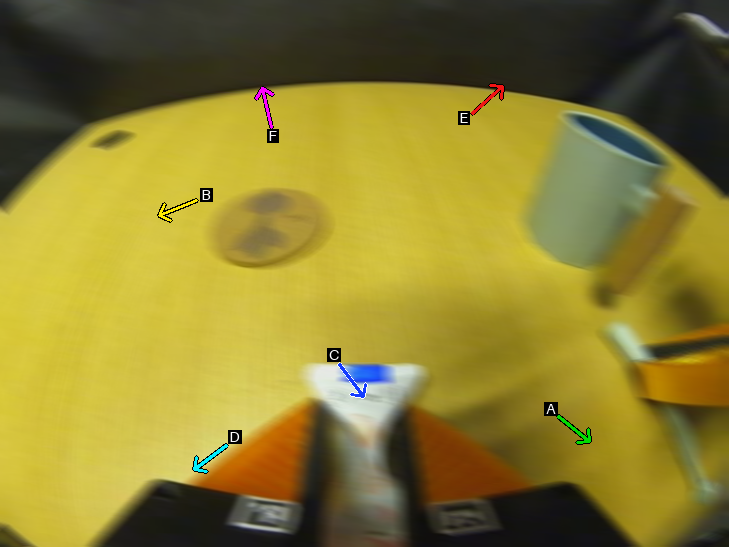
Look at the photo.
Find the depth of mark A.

129mm

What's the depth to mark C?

138mm

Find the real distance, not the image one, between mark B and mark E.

611mm

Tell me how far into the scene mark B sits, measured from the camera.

252mm

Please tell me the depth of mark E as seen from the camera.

514mm

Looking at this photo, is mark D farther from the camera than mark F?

no

